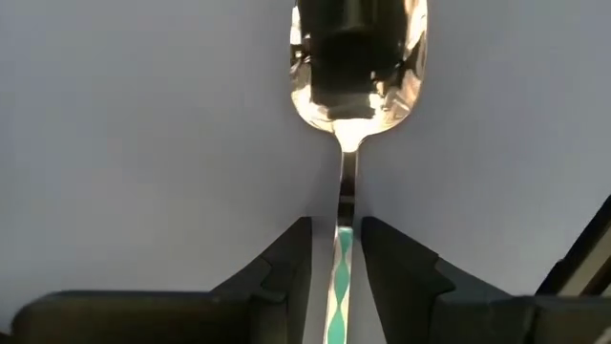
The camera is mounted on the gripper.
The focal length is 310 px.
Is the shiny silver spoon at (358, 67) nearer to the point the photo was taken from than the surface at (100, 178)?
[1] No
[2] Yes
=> 2
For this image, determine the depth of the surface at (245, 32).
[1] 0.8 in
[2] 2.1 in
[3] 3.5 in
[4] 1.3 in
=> 3
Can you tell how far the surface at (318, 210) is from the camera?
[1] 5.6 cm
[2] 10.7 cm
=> 2
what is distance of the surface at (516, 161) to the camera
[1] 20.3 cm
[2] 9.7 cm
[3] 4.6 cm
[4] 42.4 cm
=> 2
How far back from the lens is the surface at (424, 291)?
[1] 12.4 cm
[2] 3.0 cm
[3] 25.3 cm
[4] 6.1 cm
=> 4
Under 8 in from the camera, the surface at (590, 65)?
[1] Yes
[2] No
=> 1
